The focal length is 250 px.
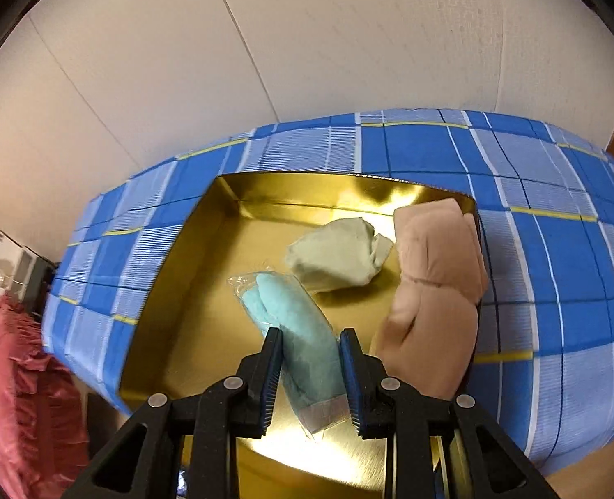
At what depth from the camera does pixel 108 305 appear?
337 mm

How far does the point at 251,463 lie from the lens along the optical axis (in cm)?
16.9

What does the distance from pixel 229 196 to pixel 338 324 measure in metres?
0.219

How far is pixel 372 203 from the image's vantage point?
261 millimetres

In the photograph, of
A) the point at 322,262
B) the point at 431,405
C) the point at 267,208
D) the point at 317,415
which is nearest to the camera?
the point at 431,405

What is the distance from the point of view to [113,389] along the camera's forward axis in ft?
0.819

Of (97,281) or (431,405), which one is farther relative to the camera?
(97,281)

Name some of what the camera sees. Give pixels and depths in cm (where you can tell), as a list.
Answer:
- gold box (168, 269)
- pale green cloth (336, 257): 21.5 cm
- blue plaid sheet (558, 228)

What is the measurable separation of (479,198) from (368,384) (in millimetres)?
275

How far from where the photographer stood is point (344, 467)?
0.155 meters

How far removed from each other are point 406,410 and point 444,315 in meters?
0.099

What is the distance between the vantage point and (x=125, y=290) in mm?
340

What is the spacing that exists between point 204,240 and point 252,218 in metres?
0.067

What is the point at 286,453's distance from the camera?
0.173 metres

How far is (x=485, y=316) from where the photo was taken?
18.7 cm

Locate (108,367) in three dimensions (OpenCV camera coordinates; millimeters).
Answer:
(-301, 169, 271)

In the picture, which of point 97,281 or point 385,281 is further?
point 97,281

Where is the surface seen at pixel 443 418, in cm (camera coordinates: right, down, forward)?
(4.1, 5.0, 5.7)
